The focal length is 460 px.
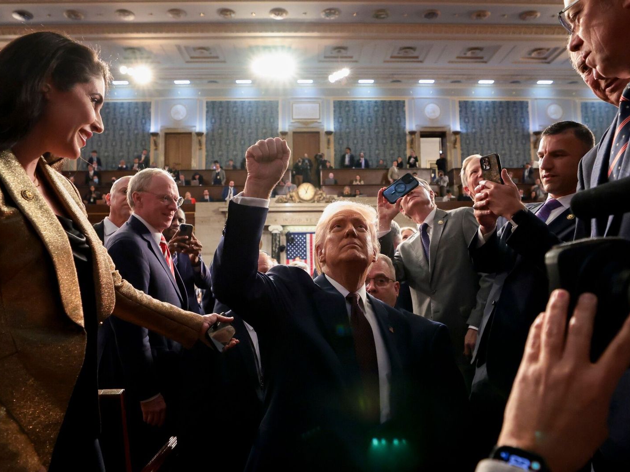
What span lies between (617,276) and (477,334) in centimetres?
195

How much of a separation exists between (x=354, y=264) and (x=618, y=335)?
1219 millimetres

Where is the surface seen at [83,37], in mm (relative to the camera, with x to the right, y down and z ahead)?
(-5733, -4922, 11499)

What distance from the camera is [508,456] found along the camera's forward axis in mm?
479

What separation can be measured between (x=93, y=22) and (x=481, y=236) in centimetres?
1226

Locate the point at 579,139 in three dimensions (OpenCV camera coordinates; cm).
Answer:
(118, -43, 204)

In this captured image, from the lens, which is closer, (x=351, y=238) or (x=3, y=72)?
(x=3, y=72)

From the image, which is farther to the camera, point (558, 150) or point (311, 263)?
point (311, 263)

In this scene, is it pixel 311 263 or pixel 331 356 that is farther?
pixel 311 263

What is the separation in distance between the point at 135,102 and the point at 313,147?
6143 millimetres

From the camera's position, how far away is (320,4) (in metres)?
10.5

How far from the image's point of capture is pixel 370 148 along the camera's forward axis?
1541 centimetres

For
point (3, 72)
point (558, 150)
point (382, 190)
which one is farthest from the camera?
point (382, 190)

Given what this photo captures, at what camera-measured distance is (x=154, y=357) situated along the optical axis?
7.14 feet

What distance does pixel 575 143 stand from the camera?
2.03m

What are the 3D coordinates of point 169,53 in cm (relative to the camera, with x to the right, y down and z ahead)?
(-402, -504, 1277)

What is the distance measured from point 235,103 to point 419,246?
13754 millimetres

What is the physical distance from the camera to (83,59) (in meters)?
1.23

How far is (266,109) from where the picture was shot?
15.5 metres

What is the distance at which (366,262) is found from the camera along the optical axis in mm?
1693

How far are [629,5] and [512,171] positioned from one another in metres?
13.4

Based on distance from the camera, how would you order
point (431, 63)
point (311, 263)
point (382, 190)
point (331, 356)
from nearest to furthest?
point (331, 356) < point (382, 190) < point (311, 263) < point (431, 63)

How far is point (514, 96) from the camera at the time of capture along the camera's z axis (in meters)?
15.3
